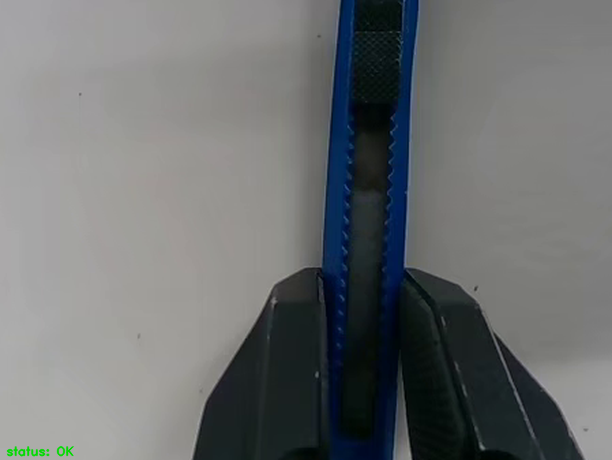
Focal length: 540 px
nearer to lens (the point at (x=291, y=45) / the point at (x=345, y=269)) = point at (x=345, y=269)
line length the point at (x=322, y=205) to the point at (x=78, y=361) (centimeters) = 6
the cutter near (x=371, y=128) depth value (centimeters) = 10
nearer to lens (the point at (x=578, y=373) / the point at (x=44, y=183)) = point at (x=578, y=373)
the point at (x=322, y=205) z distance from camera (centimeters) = 11
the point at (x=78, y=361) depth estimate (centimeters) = 11
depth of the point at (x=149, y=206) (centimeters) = 11
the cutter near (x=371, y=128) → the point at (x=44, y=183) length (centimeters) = 7
